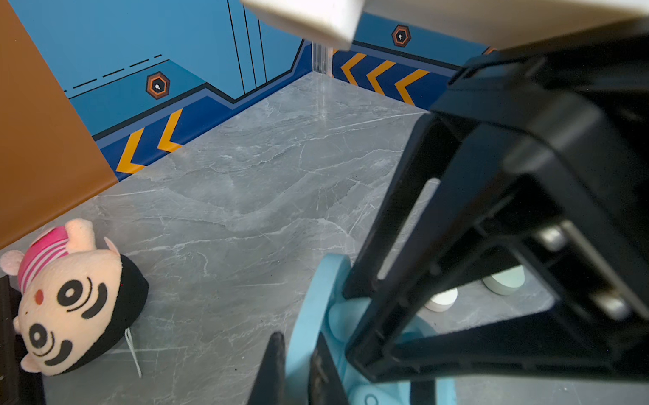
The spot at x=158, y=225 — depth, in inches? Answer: 16.6
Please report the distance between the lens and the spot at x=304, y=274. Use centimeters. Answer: 37.8
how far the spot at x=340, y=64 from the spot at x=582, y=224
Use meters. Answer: 0.819
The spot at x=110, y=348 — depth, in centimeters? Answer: 30.9
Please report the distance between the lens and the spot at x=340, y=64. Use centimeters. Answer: 79.2
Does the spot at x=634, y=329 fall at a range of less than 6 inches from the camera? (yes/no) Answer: yes
